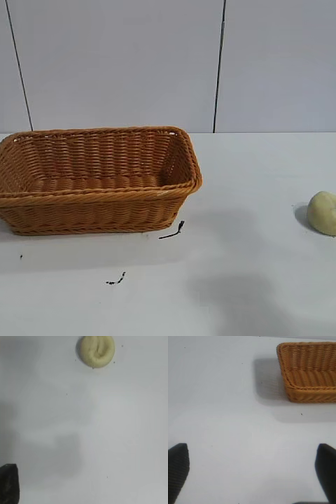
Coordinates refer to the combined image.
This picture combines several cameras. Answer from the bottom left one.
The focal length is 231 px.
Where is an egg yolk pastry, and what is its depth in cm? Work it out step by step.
Position in the image: (96, 347)
Endpoints: (80, 348), (114, 348)
Apparent span = 114 − 80 = 34 px
Physical span ≈ 5.7 cm
Depth = focal length × physical span ÷ apparent span = 231 × 5.7 ÷ 34 = 38.7 cm
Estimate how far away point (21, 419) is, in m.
0.365
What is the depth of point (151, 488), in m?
0.339
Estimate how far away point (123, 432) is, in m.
0.362
